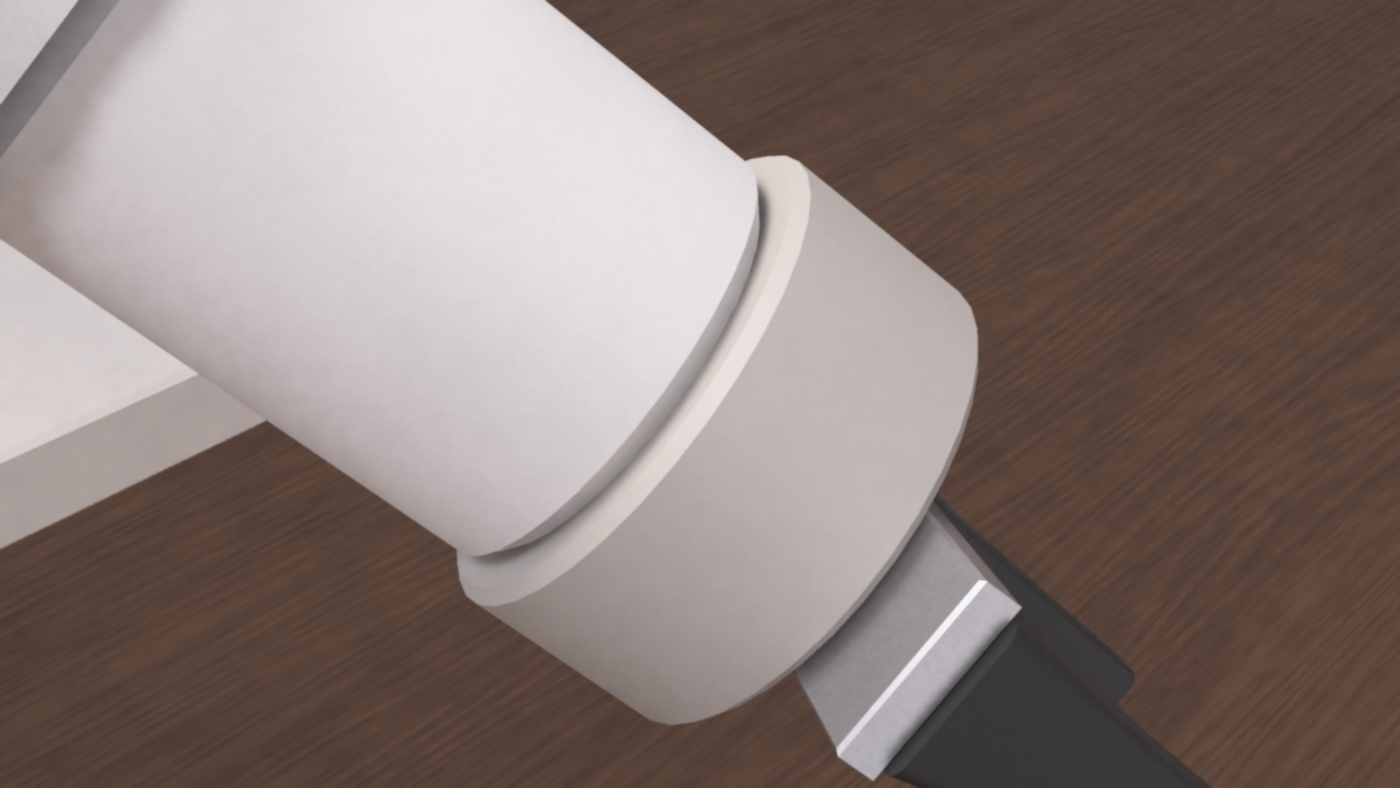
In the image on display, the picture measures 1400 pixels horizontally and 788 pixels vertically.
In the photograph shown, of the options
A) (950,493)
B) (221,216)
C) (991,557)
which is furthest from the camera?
(950,493)

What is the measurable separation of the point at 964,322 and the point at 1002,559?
0.220ft

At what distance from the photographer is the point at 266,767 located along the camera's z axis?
5.213 feet

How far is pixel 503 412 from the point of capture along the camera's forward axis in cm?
21.9

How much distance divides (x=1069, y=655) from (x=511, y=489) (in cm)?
11.4

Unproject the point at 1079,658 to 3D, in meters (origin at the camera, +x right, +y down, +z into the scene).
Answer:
(0.056, 0.039, 0.306)

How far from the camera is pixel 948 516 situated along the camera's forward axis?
11.64 inches

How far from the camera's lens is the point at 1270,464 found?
80.47 inches

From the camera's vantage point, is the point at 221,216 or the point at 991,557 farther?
the point at 991,557

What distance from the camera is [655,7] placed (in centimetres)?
298.9

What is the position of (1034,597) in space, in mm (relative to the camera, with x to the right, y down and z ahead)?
(49, 30, 302)

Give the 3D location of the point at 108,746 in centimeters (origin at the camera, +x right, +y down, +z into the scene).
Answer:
(-45.6, 27.1, 159.8)

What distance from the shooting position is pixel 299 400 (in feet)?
0.730

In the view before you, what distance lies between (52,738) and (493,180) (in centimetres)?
149.7

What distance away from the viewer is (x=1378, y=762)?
5.488 feet

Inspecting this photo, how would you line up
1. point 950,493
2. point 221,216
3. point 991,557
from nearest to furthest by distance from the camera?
point 221,216, point 991,557, point 950,493

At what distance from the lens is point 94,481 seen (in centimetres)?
58.2

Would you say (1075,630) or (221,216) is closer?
(221,216)

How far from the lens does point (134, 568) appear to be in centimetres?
179.1

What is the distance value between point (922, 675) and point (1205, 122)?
2.651 meters

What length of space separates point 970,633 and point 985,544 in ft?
0.284
